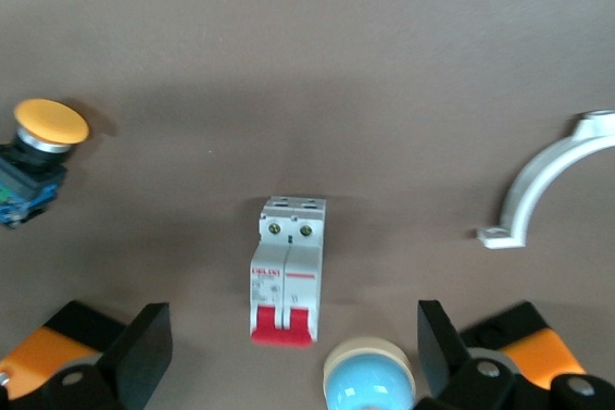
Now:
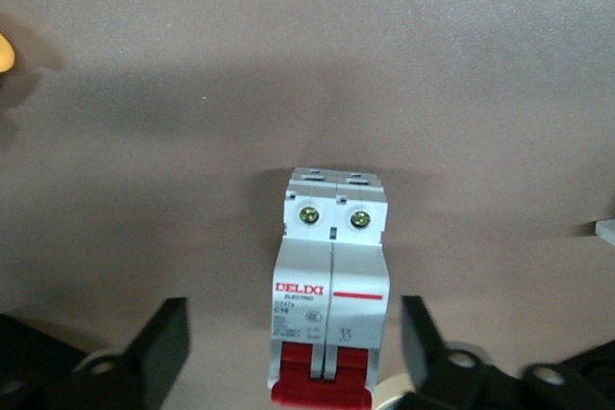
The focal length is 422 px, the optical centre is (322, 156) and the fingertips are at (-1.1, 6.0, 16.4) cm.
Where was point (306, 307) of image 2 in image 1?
[270, 282]
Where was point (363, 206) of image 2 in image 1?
[307, 222]
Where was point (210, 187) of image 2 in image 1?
[215, 210]
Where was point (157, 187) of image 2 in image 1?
[179, 211]
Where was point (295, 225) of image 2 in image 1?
[266, 235]
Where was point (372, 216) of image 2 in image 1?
[313, 229]
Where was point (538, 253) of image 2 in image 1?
[440, 251]
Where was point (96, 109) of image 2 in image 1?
[138, 159]
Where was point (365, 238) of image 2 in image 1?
[309, 242]
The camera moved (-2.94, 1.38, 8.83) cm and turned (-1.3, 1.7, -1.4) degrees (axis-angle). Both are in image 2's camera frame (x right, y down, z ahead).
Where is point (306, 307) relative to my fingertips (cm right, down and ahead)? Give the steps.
Same point in image 1: (270, 282)
Lens distortion: small
With the camera's turn undone = (270, 282) rotated by (1.3, -1.7, 1.4) degrees = (255, 271)
Shift in x = 255 - 306 = -51 px
Pixels from centre = 255 - 322 = -67 px
Depth = (focal length * move right - pixels from centre * move ahead) / shift = (422 * (-2.94) - (-67) * 8.83) / (-51) = (-1240.68 - (-591.61)) / (-51) = -649.07 / (-51) = 12.7 cm
Right of the camera = (x - centre x) * depth / focal length = (306 - 322) * 12.7 / 422 = -0.5 cm
Down from the camera = (y - centre y) * depth / focal length = (307 - 156) * 12.7 / 422 = 4.5 cm
Offset = (right, down, depth) - fingertips = (-0.5, 4.5, 12.7) - (-1.1, 6.0, 16.4) = (0.6, -1.5, -3.7) cm
Between the fingers? no
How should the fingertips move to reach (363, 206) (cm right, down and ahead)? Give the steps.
Same point in image 1: (307, 222)
Lens distortion: small
With the camera's turn undone = (307, 222) rotated by (1.3, -1.7, 1.4) degrees = (293, 212)
Shift in x = 293 - 363 = -70 px
Pixels from centre = 293 - 322 = -29 px
Depth = (focal length * move right - pixels from centre * move ahead) / shift = (422 * (-2.94) - (-29) * 8.83) / (-70) = (-1240.68 - (-256.07)) / (-70) = -984.61 / (-70) = 14.1 cm
Right of the camera = (x - centre x) * depth / focal length = (363 - 322) * 14.1 / 422 = 1.4 cm
Down from the camera = (y - centre y) * depth / focal length = (206 - 156) * 14.1 / 422 = 1.7 cm
Offset = (right, down, depth) - fingertips = (1.4, 1.7, 14.1) - (-1.1, 6.0, 16.4) = (2.5, -4.3, -2.3) cm
Between the fingers? no
